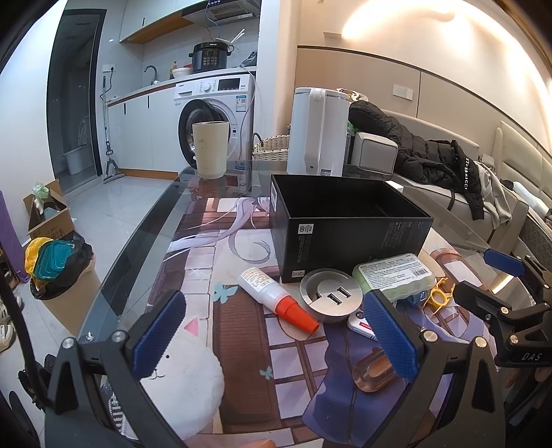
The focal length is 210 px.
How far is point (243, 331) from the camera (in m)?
0.16
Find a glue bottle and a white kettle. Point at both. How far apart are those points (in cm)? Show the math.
Glue bottle: at (254, 280), depth ≈ 18.3 cm
White kettle: at (321, 111), depth ≈ 35.5 cm
Difference in the image plane ≈ 29.2 cm
Depth difference = 35.5 - 18.3 = 17.2 cm
Straight-line distance = √(difference in the image plane² + depth difference²) = √(29.2² + 17.2²) = 33.9 cm
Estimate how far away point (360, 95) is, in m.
1.22
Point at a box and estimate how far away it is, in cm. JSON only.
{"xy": [338, 223], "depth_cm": 18.3}
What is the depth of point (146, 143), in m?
1.56
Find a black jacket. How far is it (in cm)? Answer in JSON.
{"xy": [440, 162], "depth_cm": 94.7}
